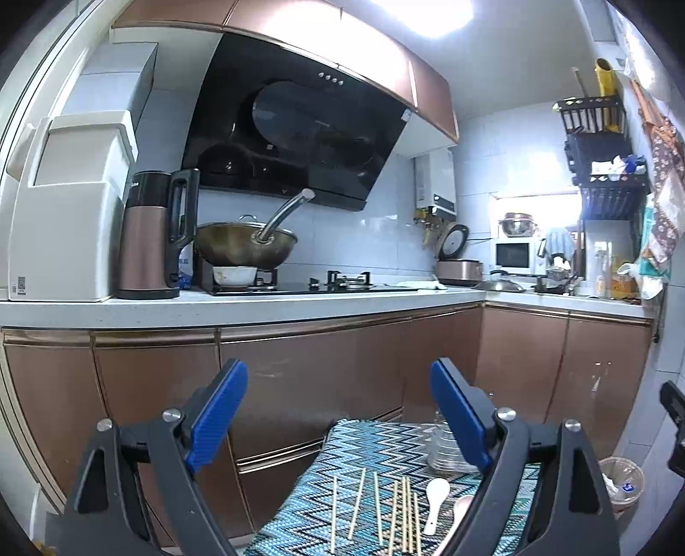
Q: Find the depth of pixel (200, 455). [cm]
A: About 7.0 cm
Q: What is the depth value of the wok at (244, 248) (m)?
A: About 0.646 m
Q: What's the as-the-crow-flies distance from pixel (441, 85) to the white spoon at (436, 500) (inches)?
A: About 74.1 in
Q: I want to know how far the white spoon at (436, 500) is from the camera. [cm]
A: About 33.1 cm
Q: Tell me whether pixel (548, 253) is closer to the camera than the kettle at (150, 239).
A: Nope
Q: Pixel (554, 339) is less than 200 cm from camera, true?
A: Yep
